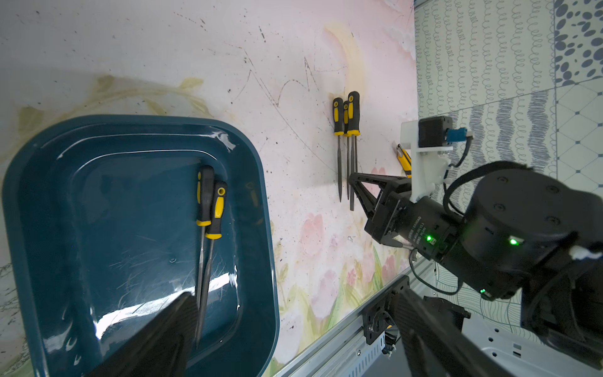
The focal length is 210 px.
Query: teleop check: sideways distance from claw to the handle at (214,233), in centimeters?
Result: From here, 9.3 cm left.
Query: How far ahead of the fingertips is the handle at (214,233), measured along the gripper's pointing direction, in centimeters?
Result: Roughly 12.6 cm ahead of the tips.
